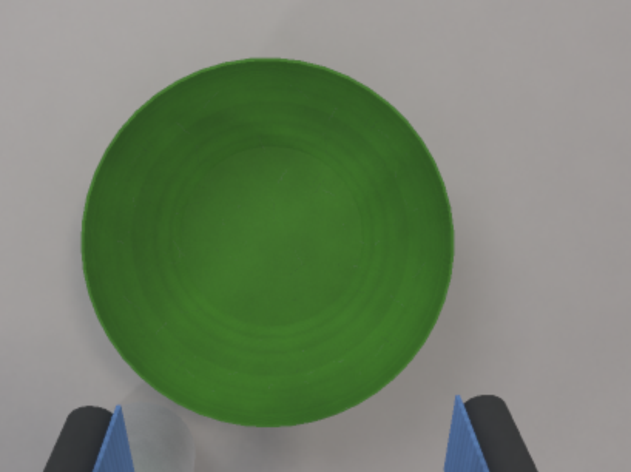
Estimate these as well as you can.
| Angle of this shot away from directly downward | 7 deg |
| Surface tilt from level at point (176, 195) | 47 deg |
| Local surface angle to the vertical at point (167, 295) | 40 deg |
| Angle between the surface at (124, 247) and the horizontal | 59 deg |
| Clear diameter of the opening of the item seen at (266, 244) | 0.127 m |
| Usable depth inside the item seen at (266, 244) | 0.043 m |
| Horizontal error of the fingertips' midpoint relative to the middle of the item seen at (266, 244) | 0.033 m |
